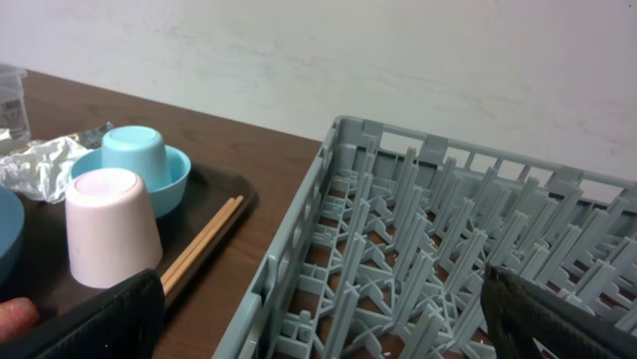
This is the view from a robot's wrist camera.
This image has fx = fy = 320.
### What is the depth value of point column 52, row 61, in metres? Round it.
0.70 metres.

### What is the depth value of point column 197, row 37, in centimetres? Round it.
60 centimetres.

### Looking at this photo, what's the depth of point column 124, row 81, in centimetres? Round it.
67 centimetres.

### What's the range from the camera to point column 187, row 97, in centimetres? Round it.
66 centimetres.

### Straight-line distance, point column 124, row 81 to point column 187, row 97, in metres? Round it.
0.15 metres.

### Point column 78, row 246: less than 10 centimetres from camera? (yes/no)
No.

